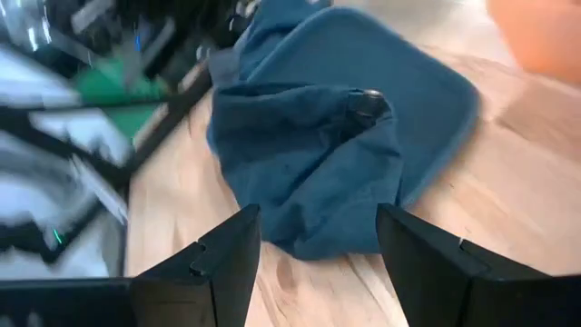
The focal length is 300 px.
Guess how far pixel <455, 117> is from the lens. Approx. 218 mm
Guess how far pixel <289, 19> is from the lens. Approx. 322 mm
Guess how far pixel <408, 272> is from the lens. Approx. 82 mm
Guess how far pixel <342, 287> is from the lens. Approx. 223 mm
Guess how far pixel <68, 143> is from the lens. Approx. 527 mm
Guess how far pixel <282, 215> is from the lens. Approx. 248 mm
